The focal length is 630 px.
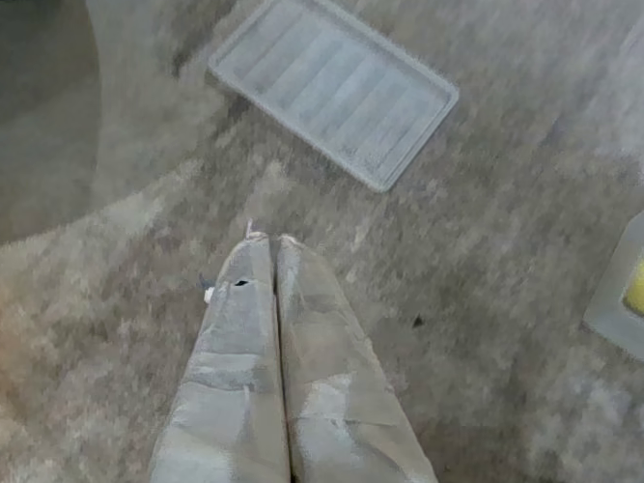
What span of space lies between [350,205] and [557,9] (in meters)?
0.43

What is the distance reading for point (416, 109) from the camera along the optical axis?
0.82 meters

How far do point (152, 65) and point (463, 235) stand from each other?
0.42 meters

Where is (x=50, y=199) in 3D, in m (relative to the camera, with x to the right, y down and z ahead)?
(-0.303, -0.048, 0.662)

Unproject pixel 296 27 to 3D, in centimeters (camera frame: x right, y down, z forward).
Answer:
(-3.6, -27.0, 82.0)

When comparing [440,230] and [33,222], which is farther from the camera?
[440,230]

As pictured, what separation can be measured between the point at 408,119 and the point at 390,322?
26.0cm

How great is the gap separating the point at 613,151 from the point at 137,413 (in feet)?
2.20

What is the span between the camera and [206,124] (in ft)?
2.44

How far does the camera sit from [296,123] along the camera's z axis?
0.77 meters

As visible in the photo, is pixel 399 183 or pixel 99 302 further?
pixel 399 183

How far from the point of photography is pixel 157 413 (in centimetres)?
61.0

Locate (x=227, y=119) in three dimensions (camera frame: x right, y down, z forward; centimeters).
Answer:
(-11.6, -14.5, 75.2)

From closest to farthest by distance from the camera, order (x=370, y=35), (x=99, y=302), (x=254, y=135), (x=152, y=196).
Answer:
(x=99, y=302)
(x=152, y=196)
(x=254, y=135)
(x=370, y=35)

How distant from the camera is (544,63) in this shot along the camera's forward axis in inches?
35.22

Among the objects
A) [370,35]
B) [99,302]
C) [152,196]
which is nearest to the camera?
[99,302]

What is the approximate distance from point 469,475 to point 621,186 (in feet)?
1.36

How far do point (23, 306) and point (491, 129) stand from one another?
0.60m

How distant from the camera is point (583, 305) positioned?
77.7 cm

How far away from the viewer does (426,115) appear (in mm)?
817

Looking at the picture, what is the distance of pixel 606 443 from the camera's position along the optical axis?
721 mm

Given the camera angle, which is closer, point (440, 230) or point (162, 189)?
point (162, 189)

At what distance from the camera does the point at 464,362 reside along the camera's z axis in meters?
0.71
